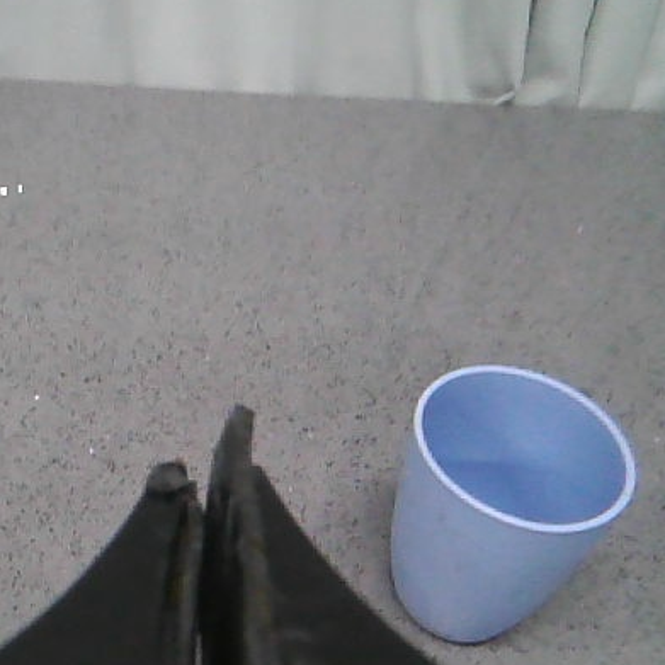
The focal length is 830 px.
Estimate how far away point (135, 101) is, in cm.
70.9
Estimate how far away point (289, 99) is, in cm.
73.0
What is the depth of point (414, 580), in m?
0.343
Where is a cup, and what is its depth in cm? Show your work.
Pixel: (519, 466)
Endpoints: (402, 601), (573, 389)
Apparent size = sqrt((573 - 402)^2 + (601 - 389)^2) = 272 px
True size ≈ 11.5 cm
Distance = focal length * true size / apparent size = 830 * 11.5 / 272 = 35.1 cm
